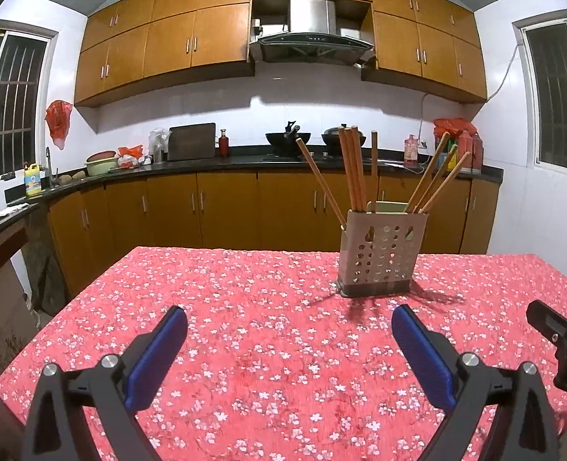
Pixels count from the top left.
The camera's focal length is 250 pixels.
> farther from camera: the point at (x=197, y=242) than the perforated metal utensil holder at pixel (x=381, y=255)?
Yes
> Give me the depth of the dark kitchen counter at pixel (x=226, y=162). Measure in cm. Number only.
152.1
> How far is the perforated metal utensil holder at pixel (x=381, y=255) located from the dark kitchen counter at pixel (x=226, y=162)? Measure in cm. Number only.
134.6
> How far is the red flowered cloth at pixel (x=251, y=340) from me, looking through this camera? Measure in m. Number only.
0.295
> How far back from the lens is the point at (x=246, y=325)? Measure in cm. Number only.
32.3
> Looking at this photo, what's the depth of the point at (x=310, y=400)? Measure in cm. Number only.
20.8
